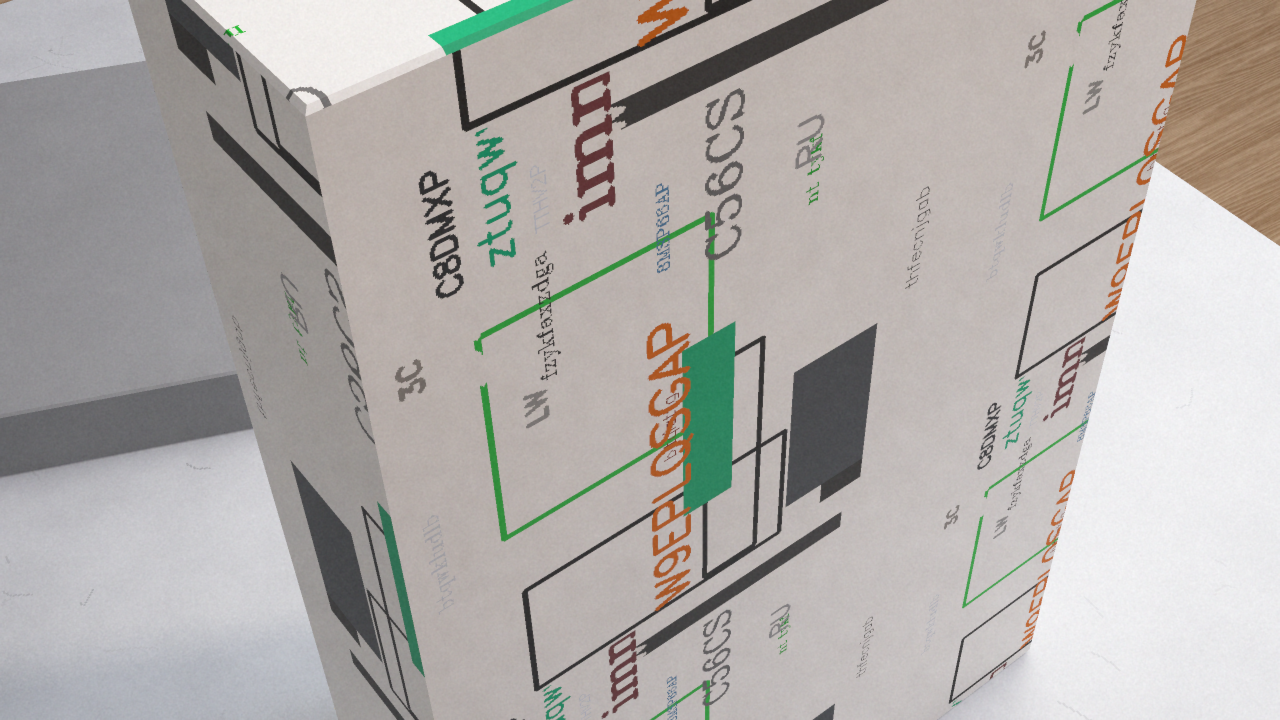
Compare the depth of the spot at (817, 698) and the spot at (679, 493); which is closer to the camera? The spot at (679, 493) is in front.
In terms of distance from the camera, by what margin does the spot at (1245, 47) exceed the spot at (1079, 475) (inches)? The spot at (1245, 47) is farther by 62.4 inches.
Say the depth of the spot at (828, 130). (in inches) Depth: 9.4 inches.
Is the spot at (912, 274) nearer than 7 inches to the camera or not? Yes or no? No.
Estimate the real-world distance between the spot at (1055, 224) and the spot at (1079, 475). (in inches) roughly 7.5 inches
